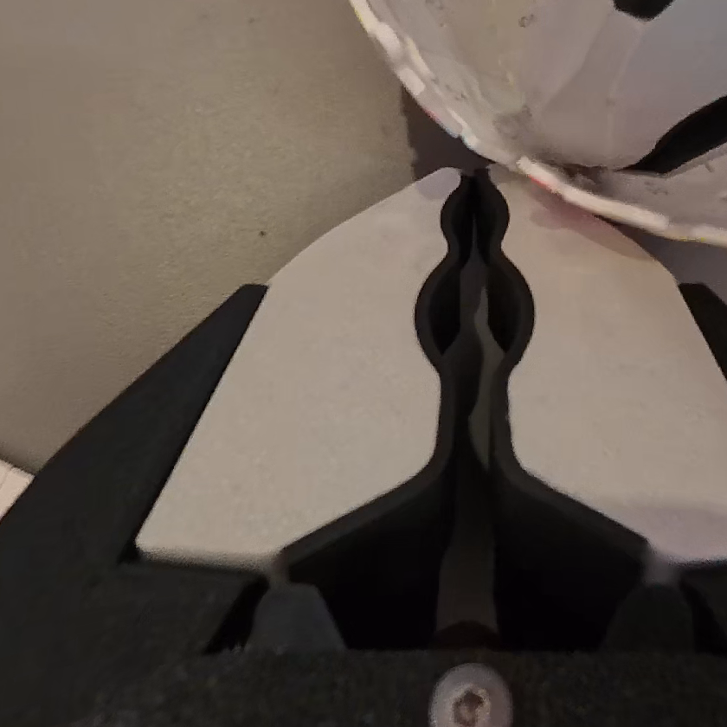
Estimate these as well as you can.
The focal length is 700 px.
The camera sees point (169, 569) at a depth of 7.1 centimetres.
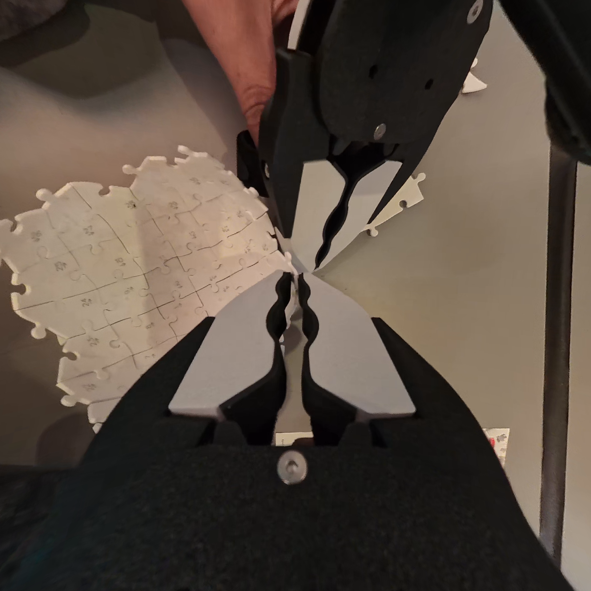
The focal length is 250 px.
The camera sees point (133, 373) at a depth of 14.4 centimetres.
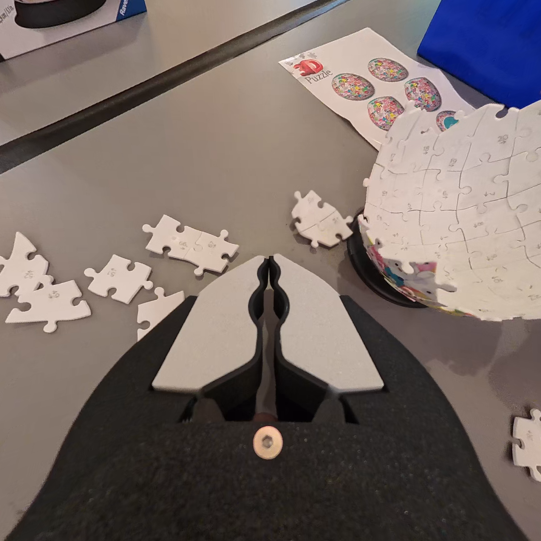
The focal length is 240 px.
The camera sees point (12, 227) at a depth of 16.1 centimetres.
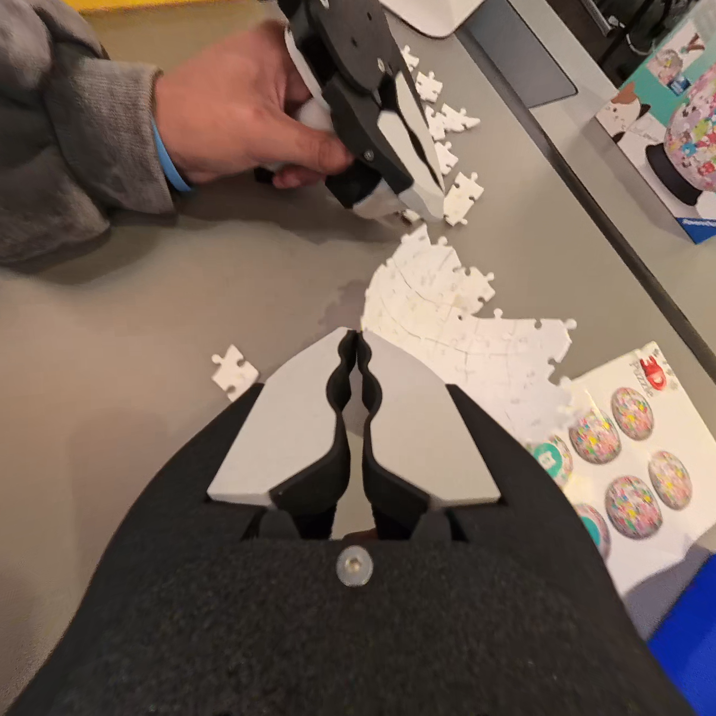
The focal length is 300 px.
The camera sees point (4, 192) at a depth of 15.9 centimetres.
